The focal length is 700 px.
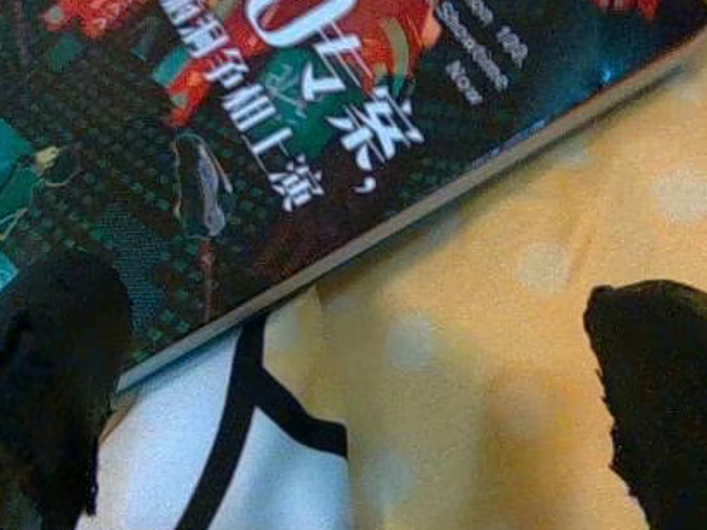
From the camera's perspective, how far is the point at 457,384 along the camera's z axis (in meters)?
0.133

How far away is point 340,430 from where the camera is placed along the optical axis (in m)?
0.133

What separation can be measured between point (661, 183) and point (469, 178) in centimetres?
3.6

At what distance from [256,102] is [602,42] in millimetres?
65

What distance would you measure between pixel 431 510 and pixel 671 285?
0.061 m

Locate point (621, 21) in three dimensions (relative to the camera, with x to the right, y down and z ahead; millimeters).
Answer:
(49, -44, 130)

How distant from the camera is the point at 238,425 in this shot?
12.8 cm

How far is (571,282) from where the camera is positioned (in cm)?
13.3

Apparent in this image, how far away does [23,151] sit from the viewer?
0.458ft

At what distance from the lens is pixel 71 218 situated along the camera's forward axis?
0.439ft

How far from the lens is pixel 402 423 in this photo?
13.2cm

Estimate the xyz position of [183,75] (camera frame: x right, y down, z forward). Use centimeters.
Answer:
(-3.5, -3.8, 13.9)

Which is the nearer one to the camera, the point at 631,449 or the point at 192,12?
the point at 631,449

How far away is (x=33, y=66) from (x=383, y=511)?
0.116m

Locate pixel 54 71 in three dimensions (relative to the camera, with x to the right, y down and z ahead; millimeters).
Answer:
(-64, -41, 144)

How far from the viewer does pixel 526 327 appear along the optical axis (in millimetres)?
133

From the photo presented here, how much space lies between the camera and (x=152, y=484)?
12.3cm

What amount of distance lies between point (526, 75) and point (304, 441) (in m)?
0.078

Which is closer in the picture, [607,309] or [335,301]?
[607,309]

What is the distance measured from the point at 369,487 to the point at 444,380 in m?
0.024
